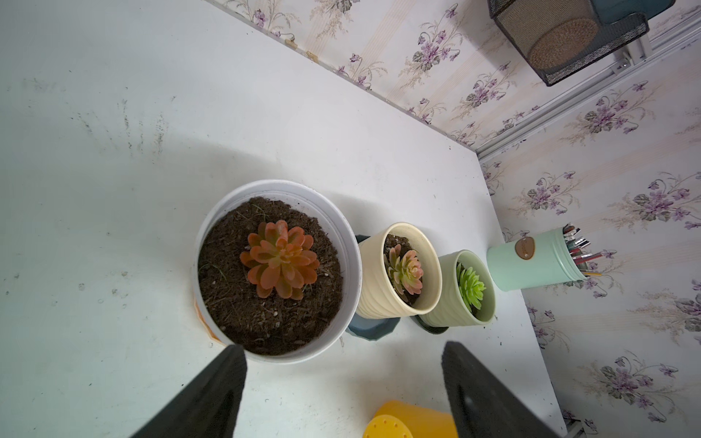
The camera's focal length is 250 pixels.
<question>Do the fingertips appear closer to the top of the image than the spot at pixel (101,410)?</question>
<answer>yes</answer>
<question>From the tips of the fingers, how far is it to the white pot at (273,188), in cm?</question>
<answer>15.0 centimetres</answer>
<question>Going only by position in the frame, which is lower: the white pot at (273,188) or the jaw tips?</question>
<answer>the jaw tips</answer>
